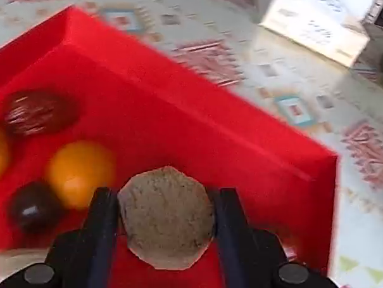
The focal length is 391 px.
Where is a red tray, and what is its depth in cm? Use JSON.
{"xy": [199, 123], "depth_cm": 28.7}
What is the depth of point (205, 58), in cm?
36.4
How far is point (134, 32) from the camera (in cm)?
35.5
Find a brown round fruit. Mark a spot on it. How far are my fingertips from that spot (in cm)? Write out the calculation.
Where the fingertips would meet: at (165, 199), depth ~ 13.1 cm
Brown round fruit: at (167, 226), depth ~ 10.8 cm
Forward = object depth - fingertip depth = 10.8 - 13.1 = -2.3 cm
Right of the fingertips ~ 0.0 cm
Down from the fingertips ~ 0.2 cm
Straight-line distance = sqrt(forward**2 + right**2 + down**2) = sqrt((-2.3)**2 + 0.0**2 + 0.2**2) = 2.3 cm
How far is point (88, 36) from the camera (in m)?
0.293
